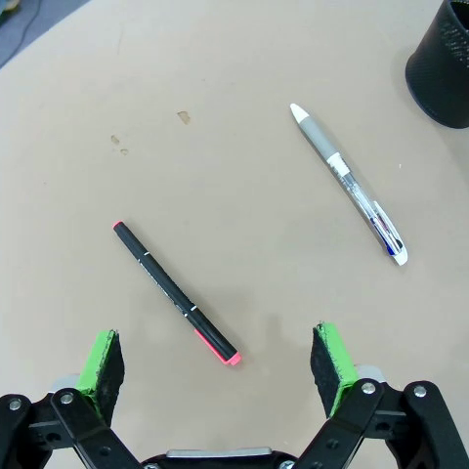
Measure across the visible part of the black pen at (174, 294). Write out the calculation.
Actual size ~ 13.2 cm
Edge pixels: (114, 225), (236, 364)
Apparent size = sqrt((236 - 114)**2 + (364 - 225)**2) = 185 px
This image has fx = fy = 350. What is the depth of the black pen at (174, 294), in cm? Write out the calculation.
Depth = focal length * actual size / apparent size = 350 * 13.2 / 185 = 25.0 cm
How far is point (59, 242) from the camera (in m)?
0.270
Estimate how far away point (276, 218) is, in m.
0.247
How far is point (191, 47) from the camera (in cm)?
27.3
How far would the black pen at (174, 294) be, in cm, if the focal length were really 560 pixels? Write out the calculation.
Depth = focal length * actual size / apparent size = 560 * 13.2 / 185 = 40.0 cm
